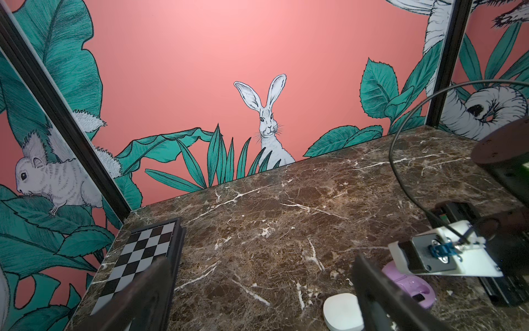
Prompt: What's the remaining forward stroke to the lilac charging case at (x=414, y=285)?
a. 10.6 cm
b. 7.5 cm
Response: a. 10.6 cm

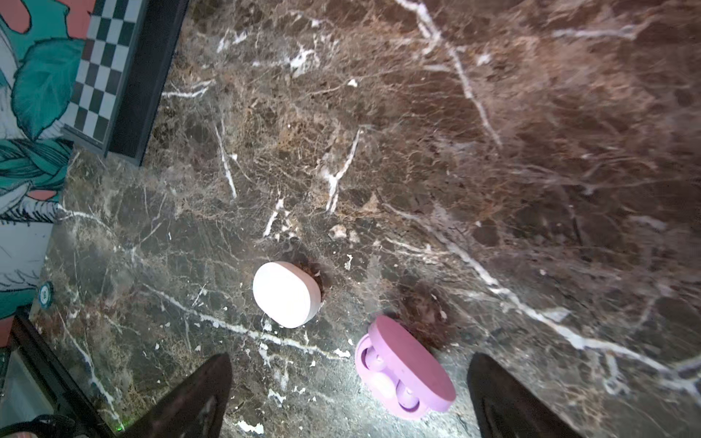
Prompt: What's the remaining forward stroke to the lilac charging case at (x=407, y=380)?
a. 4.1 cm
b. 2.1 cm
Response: b. 2.1 cm

